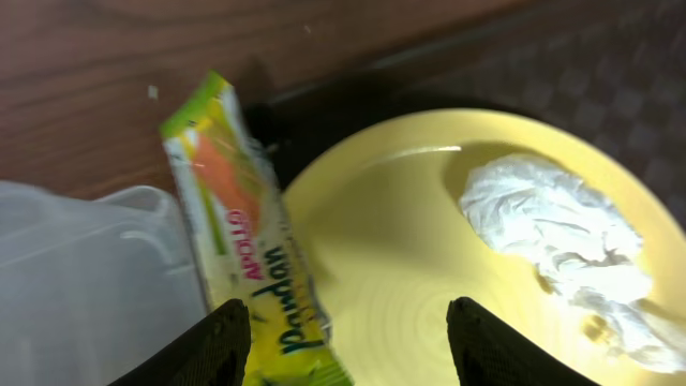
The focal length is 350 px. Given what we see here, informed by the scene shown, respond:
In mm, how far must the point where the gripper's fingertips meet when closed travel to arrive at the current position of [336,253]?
70

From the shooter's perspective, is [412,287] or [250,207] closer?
[250,207]

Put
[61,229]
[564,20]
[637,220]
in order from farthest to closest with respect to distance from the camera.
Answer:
[61,229] > [564,20] > [637,220]

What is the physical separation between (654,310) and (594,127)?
8.3 cm

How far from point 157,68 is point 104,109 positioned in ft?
0.129

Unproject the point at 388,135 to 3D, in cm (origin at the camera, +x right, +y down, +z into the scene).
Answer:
(1.9, -2.6, 15.4)

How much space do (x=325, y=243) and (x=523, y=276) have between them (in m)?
0.091

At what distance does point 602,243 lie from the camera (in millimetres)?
142

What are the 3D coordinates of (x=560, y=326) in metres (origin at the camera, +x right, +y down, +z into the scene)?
(0.094, 0.058, 0.151)

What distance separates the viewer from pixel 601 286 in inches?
5.32

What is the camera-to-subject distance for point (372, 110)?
0.179 m

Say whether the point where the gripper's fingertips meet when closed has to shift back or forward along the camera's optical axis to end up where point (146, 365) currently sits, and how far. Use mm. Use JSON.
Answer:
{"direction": "back", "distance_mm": 35}

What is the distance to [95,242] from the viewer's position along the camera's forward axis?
188mm

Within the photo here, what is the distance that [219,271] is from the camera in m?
0.140

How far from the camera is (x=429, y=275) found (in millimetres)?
163

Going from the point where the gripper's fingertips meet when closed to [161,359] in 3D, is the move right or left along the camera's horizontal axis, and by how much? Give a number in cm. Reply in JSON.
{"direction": "left", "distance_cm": 3.2}

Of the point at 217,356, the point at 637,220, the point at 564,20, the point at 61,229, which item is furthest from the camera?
the point at 61,229

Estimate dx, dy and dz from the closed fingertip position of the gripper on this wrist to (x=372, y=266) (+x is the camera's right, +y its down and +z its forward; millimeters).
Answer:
(13, 1, 69)

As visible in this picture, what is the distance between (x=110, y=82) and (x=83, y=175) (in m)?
0.057

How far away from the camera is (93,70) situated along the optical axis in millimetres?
206

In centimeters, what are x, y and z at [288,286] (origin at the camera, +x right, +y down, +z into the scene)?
(-2.2, 3.5, 13.2)

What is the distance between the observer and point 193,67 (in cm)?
19.8

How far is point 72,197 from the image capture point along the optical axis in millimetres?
195

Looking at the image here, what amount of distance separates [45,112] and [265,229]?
0.174m

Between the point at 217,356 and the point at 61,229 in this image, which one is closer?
the point at 217,356

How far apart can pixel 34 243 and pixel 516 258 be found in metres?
0.254

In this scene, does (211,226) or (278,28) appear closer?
(211,226)
